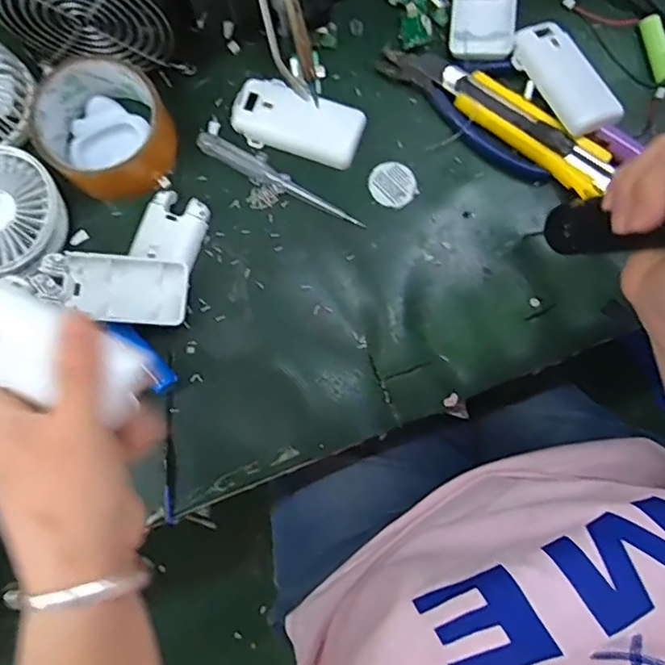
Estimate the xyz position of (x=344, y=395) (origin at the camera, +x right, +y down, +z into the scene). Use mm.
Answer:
(8, 45, 419)

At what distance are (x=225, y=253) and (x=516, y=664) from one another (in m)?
0.31

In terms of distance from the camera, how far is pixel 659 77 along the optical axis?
1.444 ft

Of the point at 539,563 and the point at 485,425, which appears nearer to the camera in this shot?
the point at 539,563

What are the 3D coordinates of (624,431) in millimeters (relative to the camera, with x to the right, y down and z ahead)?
(252, 85, 515)

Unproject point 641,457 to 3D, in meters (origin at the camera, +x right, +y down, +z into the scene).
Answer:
(0.255, 0.103, 0.490)

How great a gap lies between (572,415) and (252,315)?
0.30 m

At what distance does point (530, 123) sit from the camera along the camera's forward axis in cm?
42.6

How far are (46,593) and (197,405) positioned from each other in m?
0.17

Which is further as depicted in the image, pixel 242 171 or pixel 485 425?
pixel 485 425

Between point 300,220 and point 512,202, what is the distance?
15.5 cm

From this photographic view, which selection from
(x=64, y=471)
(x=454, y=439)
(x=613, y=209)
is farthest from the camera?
(x=454, y=439)

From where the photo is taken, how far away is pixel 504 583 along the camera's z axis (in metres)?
0.32

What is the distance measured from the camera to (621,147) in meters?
0.42

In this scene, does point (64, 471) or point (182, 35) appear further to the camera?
point (182, 35)

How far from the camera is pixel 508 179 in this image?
438 millimetres

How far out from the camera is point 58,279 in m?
0.40

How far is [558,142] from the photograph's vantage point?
0.42 m

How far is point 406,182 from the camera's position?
43.7cm

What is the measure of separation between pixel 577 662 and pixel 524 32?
0.40 meters

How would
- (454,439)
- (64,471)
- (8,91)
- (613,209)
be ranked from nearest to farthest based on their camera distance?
(64,471)
(613,209)
(8,91)
(454,439)

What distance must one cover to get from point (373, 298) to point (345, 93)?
15.8cm

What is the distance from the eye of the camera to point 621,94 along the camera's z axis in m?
0.43
